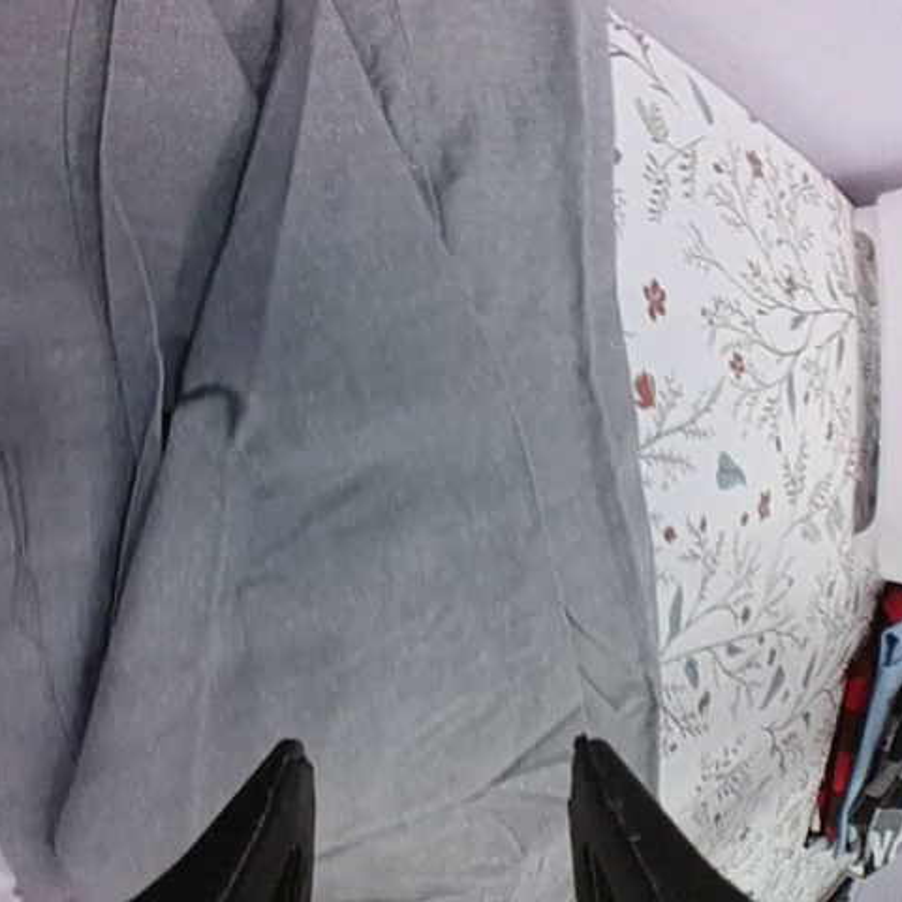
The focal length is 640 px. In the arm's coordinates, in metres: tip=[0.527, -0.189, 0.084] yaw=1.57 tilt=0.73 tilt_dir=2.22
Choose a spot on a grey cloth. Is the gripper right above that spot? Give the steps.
Grey cloth: at (264, 436)
Spot straight below the gripper: (254, 622)
Error right in the image ≈ 0.004 m
Error up in the image ≈ 0.052 m
Image right, in the arm's axes = (cos(yaw), sin(yaw)) = (cos(1.57), sin(1.57)) = (0.001, 1.000)
Image up, in the arm's axes = (-sin(yaw), cos(yaw)) = (-1.000, 0.001)
Move = error right × image right + error up × image up = 0.004 × (0.001, 1.000) + 0.052 × (-1.000, 0.001) = (-0.052, 0.004) m
New position = tip + move = (0.527, -0.189) + (-0.052, 0.004) = (0.475, -0.185) m
Distance to move = √((-0.052)² + 0.004²) = 0.052 m
Lined up (within 0.02 m)? 0.052 ≥ 0.02, so no
